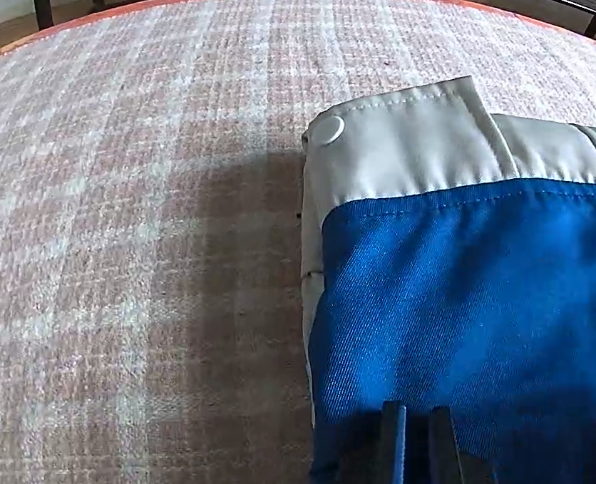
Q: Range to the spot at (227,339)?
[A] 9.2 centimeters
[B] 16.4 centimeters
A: B
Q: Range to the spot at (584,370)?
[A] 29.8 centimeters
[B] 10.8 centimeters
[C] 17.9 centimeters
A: B
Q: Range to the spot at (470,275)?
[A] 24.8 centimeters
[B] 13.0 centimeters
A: B
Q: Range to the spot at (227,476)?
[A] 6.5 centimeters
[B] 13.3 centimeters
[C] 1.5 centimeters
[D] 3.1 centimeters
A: B
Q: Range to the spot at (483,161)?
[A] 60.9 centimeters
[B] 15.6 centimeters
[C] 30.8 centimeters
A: B
